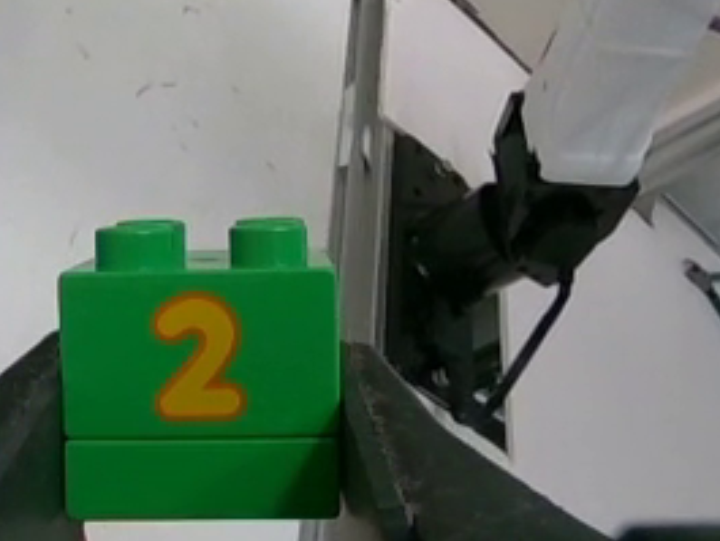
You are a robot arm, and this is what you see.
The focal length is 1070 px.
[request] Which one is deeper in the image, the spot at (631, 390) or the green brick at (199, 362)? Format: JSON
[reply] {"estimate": "spot at (631, 390)"}
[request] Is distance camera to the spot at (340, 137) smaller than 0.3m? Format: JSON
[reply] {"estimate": false}
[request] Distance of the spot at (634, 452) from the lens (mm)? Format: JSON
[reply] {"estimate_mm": 804}
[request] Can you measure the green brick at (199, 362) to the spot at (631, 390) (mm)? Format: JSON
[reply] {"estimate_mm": 762}
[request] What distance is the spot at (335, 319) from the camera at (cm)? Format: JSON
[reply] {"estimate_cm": 12.2}
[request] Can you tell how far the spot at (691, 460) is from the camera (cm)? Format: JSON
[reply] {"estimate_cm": 87.1}
